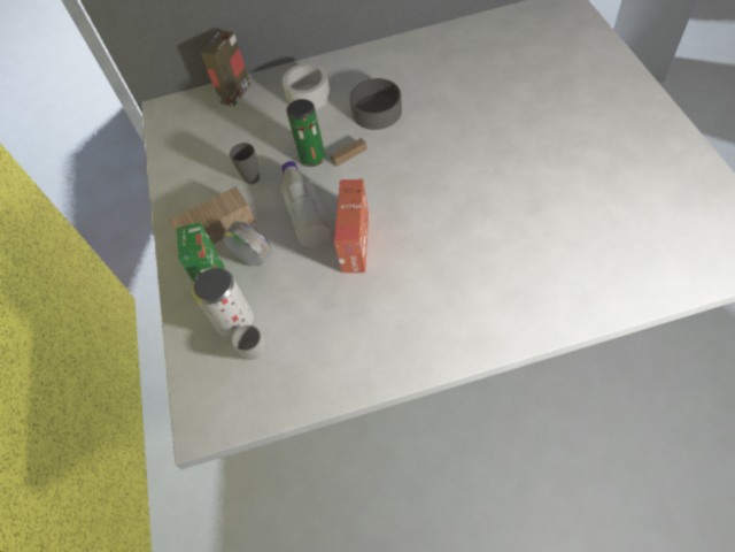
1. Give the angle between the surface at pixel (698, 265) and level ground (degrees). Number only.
0
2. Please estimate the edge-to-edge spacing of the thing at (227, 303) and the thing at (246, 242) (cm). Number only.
7
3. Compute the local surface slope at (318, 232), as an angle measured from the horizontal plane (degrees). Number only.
90
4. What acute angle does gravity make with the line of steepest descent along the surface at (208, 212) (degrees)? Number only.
90
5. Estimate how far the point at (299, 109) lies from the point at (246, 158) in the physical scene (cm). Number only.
16
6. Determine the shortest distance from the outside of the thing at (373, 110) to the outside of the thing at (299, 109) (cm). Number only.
10
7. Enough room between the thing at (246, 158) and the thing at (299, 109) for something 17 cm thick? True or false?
False
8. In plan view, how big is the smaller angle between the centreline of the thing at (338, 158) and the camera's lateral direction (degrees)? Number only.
34
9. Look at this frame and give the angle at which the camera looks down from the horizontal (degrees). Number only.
57
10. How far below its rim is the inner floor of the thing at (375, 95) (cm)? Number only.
4
